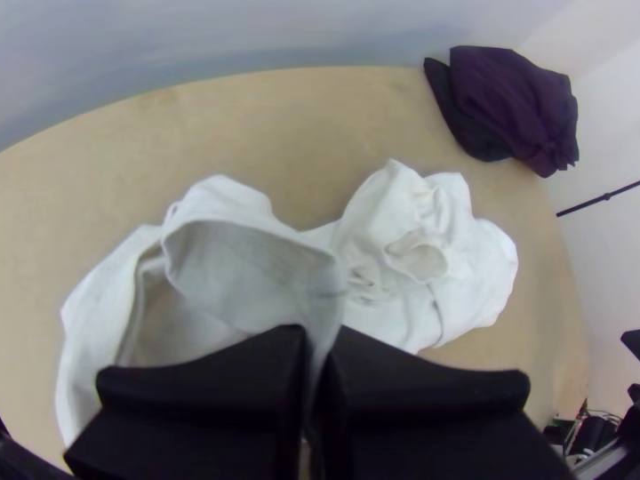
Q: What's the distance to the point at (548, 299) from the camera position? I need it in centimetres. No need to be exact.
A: 41cm
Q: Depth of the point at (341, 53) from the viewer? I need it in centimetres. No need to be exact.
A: 50cm
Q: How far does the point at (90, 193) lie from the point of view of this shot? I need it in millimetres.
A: 205mm
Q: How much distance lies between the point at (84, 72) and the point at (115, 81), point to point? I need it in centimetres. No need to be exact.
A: 6cm
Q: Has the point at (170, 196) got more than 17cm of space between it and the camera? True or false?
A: true
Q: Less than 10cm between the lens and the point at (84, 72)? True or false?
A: false
